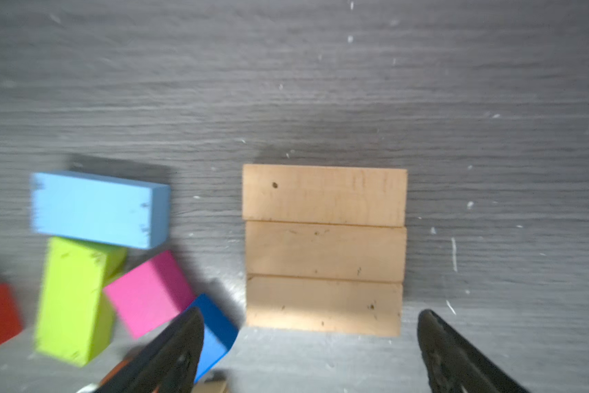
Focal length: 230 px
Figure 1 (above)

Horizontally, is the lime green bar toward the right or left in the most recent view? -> Left.
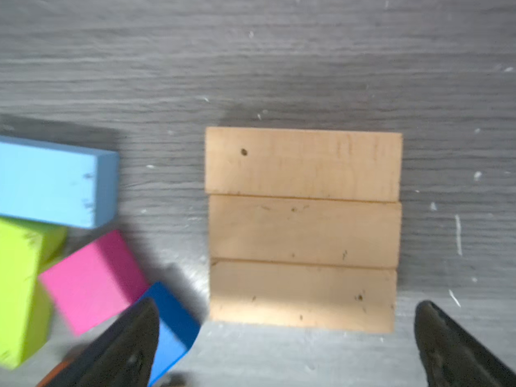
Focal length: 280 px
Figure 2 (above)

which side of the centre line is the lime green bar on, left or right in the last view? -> Left.
